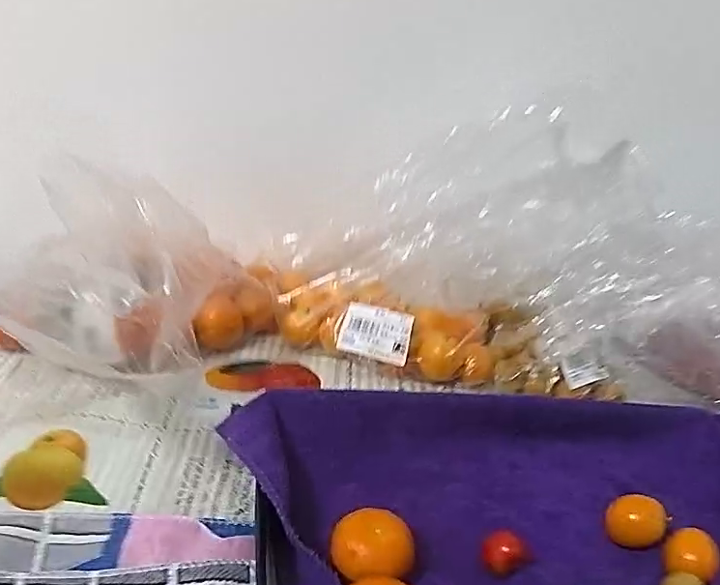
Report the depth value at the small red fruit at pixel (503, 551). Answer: roughly 26.9 centimetres
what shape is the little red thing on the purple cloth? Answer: roughly round
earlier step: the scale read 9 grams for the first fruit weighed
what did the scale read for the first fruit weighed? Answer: the scale read 9 grams.
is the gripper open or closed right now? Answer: can't tell, gripper isn't in view
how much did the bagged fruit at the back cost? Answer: can't tell from the photo
